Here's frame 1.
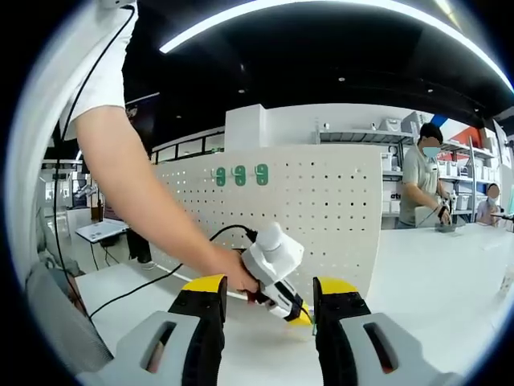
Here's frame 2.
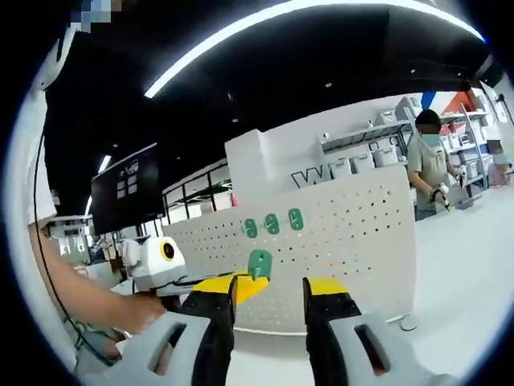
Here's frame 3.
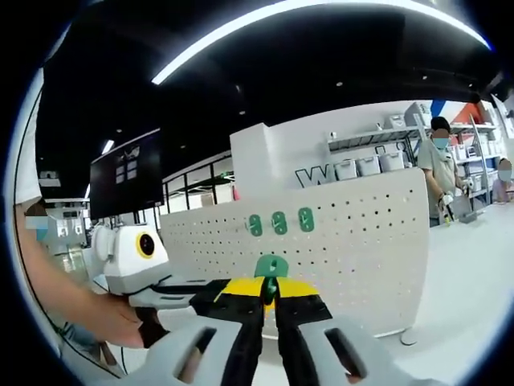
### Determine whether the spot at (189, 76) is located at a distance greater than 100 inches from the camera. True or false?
false

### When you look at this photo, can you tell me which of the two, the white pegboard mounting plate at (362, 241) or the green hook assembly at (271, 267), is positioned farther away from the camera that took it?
the white pegboard mounting plate

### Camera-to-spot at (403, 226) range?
9.0 inches

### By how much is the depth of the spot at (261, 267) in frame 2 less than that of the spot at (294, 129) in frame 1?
102.5 inches

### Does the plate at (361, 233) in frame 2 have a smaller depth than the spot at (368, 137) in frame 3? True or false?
true

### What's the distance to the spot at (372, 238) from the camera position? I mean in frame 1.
11.2 inches

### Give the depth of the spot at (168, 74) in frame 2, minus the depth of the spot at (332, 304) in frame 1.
42.0 inches

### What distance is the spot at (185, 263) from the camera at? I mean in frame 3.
17.4 inches

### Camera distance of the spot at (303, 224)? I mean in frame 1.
13.0 inches

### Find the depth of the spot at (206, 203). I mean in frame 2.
168.7 inches

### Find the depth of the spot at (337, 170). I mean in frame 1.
11.9 inches

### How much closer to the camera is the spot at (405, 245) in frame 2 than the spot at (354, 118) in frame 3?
84.1 inches

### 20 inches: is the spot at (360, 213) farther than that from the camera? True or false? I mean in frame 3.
false

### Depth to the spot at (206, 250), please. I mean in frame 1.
8.2 inches

